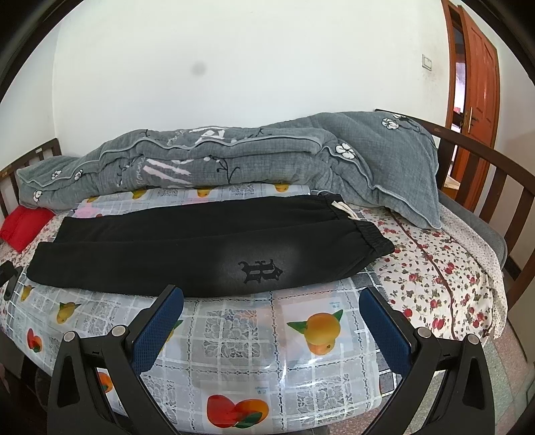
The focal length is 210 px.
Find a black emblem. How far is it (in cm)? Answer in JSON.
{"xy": [259, 271], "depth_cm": 33.9}
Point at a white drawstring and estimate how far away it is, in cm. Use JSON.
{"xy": [340, 206], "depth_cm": 49.9}
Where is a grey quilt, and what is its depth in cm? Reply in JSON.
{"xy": [376, 159], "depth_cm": 53.8}
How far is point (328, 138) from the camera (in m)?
0.64
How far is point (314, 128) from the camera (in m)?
0.63
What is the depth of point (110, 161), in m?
0.59
